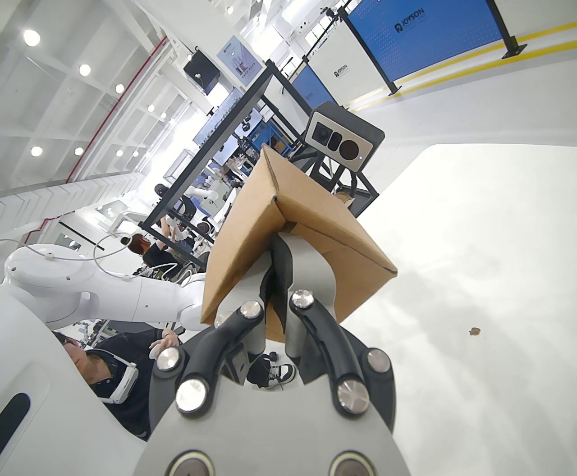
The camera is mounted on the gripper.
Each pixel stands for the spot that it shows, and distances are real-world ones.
How far off is pixel (396, 349) from pixel (264, 126)? Tell me briefly.

I'd say 410.1 cm.

Quick one: depth of pixel (264, 126)? Tell me briefly.

Pixel (264, 126) sits about 380.4 cm away.

Looking at this photo, what's the depth of pixel (501, 235)? Tell me briefly.

I'd estimate 33.4 cm.

